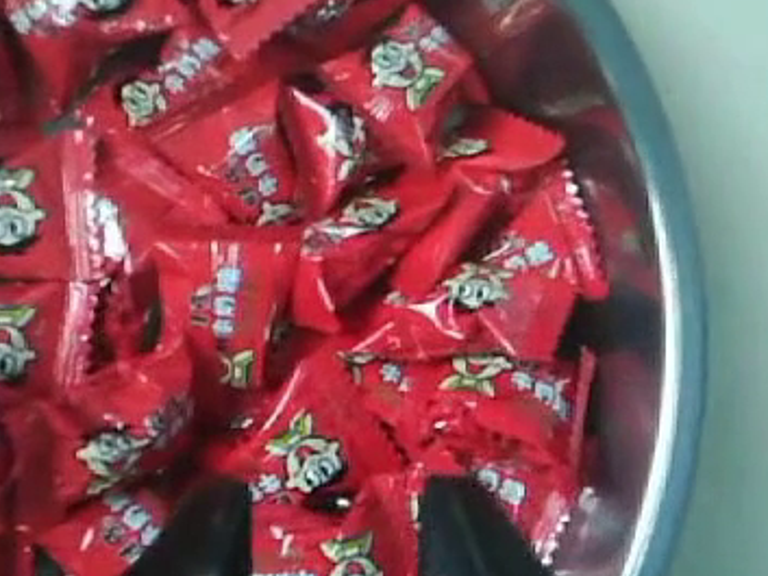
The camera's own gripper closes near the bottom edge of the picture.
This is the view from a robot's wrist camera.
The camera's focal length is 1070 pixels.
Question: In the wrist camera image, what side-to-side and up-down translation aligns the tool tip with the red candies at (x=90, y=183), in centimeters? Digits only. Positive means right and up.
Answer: -4.7, 1.5

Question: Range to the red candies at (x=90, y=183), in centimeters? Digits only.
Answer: 20.5

